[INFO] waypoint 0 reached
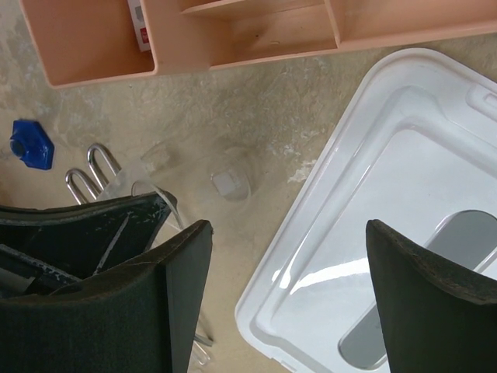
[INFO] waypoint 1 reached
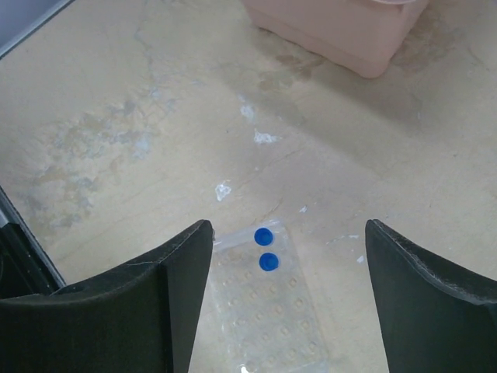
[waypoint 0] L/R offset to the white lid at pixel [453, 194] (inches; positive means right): +4
